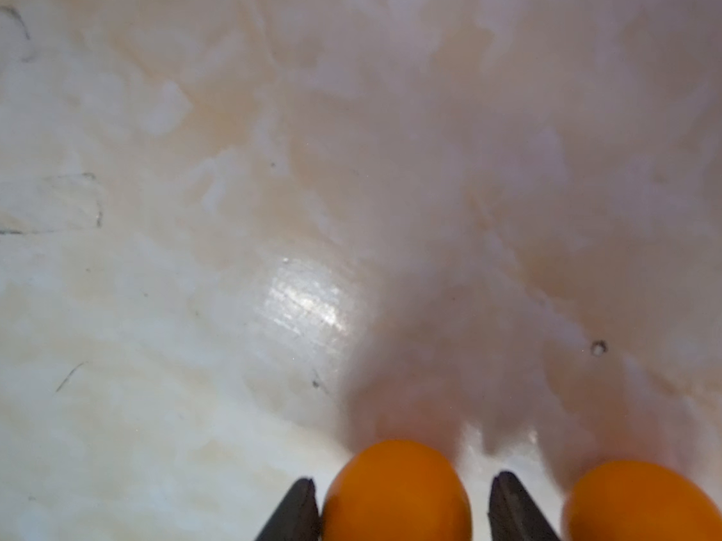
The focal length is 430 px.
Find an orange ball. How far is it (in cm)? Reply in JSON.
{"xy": [405, 539], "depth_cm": 7.9}
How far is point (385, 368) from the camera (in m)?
0.103
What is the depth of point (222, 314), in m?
0.104
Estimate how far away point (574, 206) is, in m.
0.087
